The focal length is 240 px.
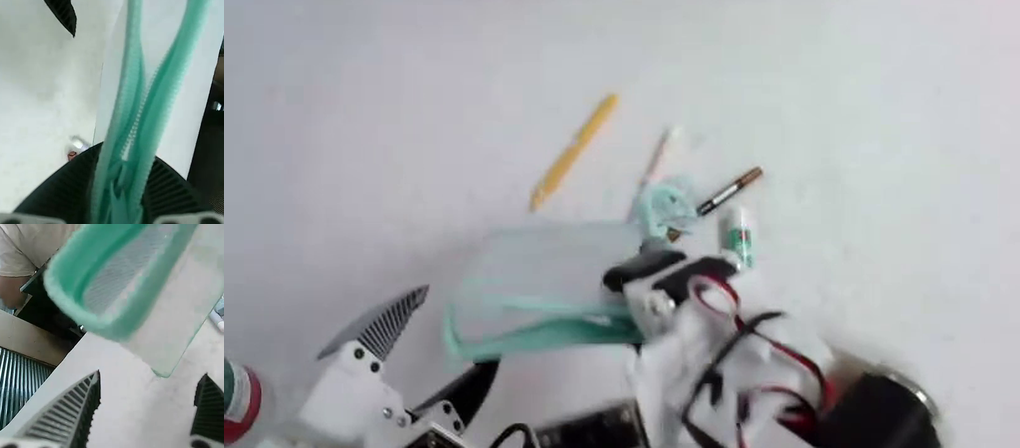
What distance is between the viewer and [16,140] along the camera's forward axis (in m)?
0.303

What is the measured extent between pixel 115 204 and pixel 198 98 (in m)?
0.481

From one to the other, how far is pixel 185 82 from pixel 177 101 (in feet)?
0.152

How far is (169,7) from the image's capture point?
1.448 ft

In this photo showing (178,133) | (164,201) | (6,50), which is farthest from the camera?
(178,133)

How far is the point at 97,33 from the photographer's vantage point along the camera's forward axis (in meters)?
0.353

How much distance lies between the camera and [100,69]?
1.200 ft

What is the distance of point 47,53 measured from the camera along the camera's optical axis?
12.30 inches

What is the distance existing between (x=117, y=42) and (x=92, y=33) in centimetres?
4.7

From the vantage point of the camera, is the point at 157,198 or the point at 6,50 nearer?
the point at 157,198

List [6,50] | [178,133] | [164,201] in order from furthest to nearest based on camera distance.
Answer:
1. [178,133]
2. [6,50]
3. [164,201]

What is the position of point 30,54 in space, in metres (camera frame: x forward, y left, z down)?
(0.300, 0.098, -0.069)

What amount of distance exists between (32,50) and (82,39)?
0.073 meters

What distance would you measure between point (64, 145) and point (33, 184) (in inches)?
2.46

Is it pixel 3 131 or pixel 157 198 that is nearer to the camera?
pixel 157 198

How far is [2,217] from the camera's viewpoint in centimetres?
7.8

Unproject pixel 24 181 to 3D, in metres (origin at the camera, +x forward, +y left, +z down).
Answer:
(0.318, 0.110, 0.088)

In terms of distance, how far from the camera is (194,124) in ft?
1.779

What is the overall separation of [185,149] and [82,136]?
0.273m

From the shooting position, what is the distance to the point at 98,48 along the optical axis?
1.176 feet

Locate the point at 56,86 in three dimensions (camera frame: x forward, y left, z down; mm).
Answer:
(326, 73, -34)

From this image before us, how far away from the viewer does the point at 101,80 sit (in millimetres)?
369

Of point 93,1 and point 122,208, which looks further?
point 93,1
